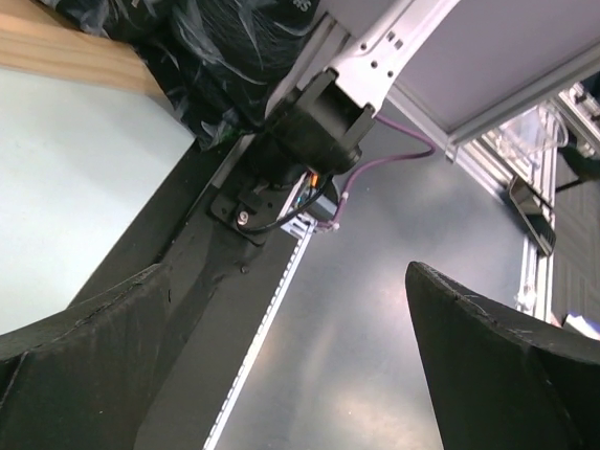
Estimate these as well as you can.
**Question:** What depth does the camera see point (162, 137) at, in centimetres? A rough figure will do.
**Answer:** 43 centimetres.

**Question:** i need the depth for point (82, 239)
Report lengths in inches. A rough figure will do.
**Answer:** 14 inches.

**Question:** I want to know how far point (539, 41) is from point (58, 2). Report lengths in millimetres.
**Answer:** 589 millimetres.

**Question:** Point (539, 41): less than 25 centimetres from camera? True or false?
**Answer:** False.

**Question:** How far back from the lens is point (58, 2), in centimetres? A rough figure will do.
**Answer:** 39 centimetres.

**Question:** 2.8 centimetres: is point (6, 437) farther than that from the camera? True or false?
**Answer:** True.

